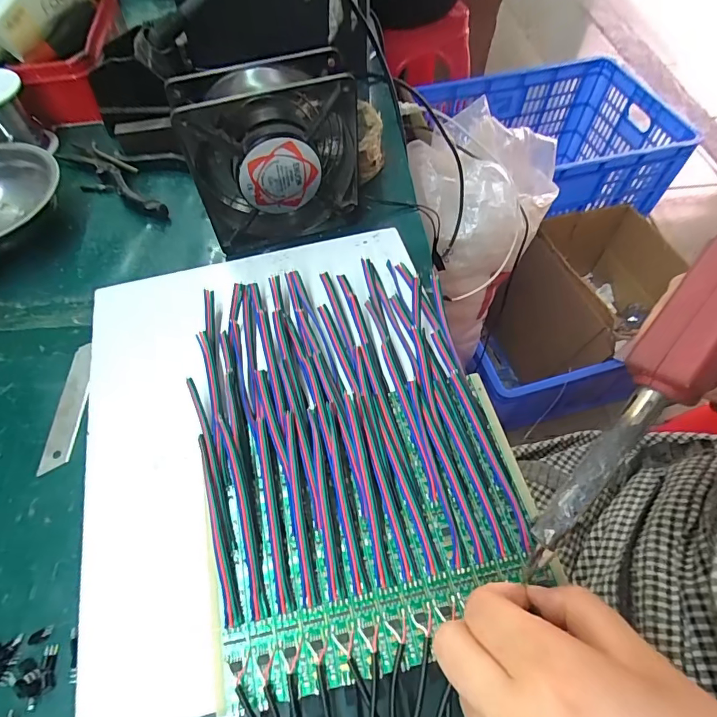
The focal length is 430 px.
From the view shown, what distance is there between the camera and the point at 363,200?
1.245ft

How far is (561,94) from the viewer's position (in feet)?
4.309

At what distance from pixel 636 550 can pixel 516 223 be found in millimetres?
481

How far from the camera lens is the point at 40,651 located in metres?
0.218

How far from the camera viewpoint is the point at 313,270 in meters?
0.303

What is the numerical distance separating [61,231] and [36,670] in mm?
332

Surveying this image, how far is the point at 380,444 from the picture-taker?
0.237m

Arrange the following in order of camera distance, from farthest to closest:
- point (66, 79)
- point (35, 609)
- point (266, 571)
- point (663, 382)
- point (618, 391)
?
point (618, 391), point (66, 79), point (35, 609), point (266, 571), point (663, 382)

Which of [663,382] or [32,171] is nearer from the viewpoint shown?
[663,382]

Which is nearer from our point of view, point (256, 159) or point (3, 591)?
point (3, 591)

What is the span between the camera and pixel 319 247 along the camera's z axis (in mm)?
320

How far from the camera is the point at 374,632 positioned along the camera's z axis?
0.640 feet

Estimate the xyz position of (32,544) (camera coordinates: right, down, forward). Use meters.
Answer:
(-0.192, 0.110, 0.248)

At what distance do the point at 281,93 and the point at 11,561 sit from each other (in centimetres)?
32.6

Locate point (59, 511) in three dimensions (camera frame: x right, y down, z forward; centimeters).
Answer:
(-18.2, 9.4, 25.7)

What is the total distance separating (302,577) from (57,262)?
1.074 feet

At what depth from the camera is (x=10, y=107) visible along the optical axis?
394mm

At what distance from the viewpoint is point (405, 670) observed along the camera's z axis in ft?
0.615

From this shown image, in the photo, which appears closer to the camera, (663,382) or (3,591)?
(663,382)

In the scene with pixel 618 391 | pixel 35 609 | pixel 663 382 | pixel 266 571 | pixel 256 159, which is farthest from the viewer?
pixel 618 391

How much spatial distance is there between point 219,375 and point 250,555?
0.101 meters

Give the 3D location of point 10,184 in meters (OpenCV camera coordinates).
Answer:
(-0.314, -0.156, 0.386)

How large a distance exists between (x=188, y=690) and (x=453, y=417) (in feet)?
0.593
